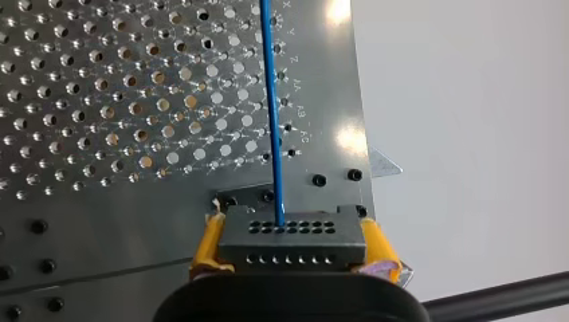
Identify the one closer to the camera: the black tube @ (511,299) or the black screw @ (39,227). black screw
